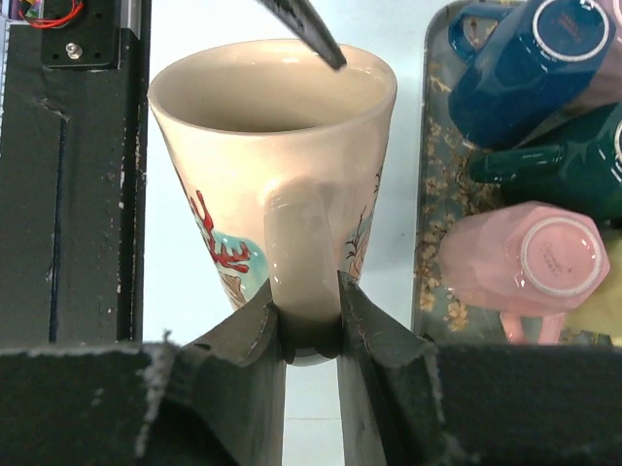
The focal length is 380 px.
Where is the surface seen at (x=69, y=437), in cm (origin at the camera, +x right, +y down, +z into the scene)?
(-1.9, 1.6, 3.0)

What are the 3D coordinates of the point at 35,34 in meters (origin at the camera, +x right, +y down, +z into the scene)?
(-0.272, -0.196, 0.366)

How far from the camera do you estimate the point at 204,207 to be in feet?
0.47

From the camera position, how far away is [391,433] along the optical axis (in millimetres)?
60

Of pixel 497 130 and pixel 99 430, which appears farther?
pixel 497 130

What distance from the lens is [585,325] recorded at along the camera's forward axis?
0.948 ft

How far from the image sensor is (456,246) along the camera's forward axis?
293mm

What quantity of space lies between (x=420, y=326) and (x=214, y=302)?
7.22 inches

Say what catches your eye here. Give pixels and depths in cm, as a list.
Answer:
- black base rail (58, 194): 35.0 cm

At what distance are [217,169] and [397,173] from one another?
0.25m

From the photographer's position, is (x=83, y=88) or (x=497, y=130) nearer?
(x=497, y=130)

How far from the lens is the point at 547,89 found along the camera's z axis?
251 millimetres

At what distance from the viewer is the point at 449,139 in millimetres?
347

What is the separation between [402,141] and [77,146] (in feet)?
1.00

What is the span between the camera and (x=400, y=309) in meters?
0.34

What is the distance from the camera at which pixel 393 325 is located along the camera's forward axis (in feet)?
0.30

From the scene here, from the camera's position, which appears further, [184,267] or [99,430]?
[184,267]

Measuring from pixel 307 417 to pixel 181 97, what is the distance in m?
0.28
